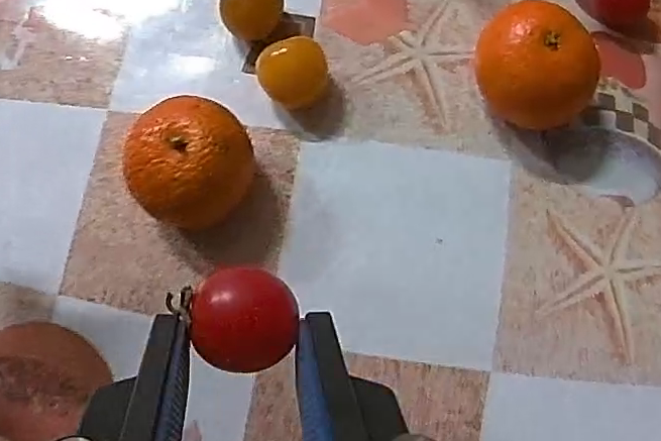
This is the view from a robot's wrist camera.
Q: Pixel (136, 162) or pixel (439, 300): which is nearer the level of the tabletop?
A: pixel (439, 300)
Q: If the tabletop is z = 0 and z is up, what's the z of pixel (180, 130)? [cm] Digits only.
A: 2.9
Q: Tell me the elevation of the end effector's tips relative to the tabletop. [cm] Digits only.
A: 4.4
